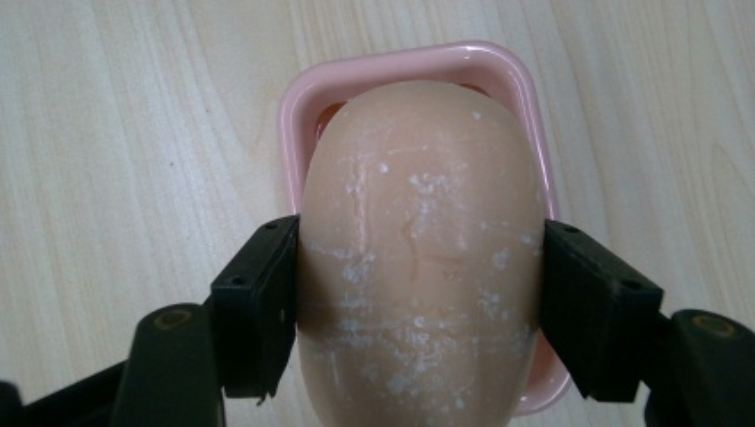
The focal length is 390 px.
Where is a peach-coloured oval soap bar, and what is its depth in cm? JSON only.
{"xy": [422, 209], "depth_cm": 7.0}
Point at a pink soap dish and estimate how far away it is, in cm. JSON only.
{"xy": [476, 64], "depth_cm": 12.7}
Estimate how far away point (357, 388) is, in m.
0.073
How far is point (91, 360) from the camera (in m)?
0.153
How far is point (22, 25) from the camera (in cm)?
15.6
